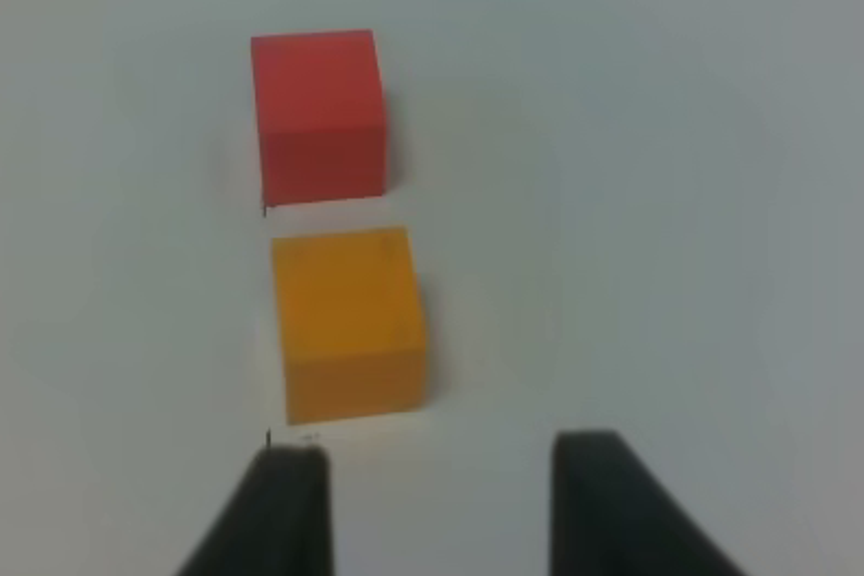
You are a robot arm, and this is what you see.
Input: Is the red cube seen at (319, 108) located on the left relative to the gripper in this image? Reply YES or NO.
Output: YES
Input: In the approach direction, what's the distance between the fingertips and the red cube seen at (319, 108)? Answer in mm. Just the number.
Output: 281
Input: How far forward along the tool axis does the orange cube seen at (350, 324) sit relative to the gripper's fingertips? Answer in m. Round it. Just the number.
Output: 0.22
